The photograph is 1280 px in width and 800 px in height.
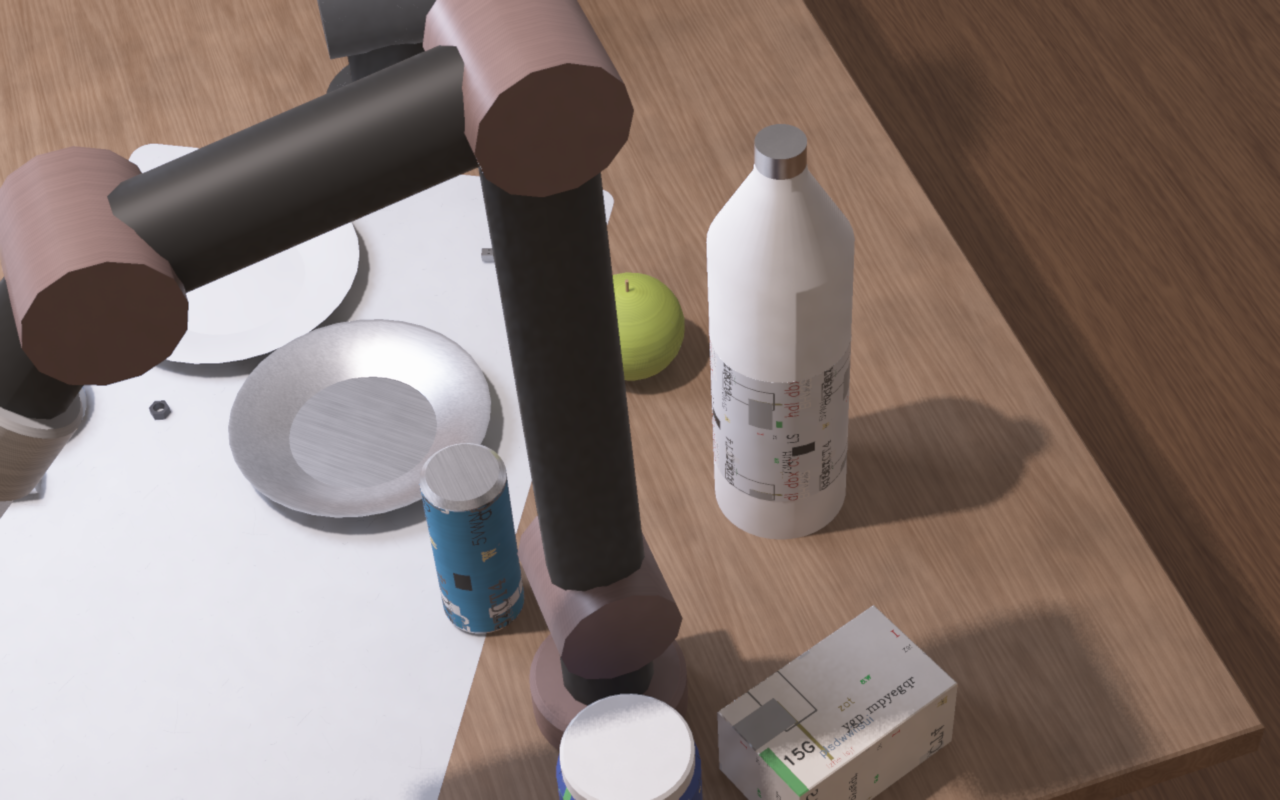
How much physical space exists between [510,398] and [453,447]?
20.8 cm

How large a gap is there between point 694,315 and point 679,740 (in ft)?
1.517

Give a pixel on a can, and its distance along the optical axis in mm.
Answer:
(473, 537), 1329 mm

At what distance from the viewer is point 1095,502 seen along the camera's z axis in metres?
1.456

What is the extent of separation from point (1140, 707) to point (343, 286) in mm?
642

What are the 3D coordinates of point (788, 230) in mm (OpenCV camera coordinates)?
(86, -98, 1261)

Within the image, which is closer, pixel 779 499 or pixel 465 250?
pixel 779 499

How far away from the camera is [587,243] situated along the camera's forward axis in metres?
1.038

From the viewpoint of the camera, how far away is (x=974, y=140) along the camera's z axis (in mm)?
2842

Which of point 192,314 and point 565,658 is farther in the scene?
point 192,314

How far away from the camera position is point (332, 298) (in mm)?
1592

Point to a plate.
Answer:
[355, 416]

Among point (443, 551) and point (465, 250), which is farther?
point (465, 250)

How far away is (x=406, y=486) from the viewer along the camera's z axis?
1478 mm

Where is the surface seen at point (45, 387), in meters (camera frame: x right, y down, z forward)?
(-0.268, -0.006, 0.987)

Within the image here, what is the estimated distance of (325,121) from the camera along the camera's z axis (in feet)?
3.154

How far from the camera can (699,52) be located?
5.854 ft

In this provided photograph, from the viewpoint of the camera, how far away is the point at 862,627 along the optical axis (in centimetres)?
132.1

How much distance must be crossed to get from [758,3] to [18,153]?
613mm
